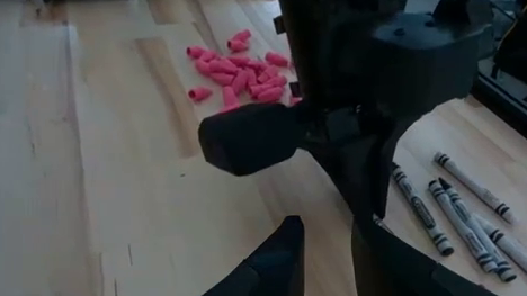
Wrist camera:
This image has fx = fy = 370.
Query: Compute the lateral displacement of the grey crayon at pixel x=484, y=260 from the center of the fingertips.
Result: Right: 11.3 cm.
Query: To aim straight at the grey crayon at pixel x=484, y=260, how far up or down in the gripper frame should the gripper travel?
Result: Down: 8.5 cm.
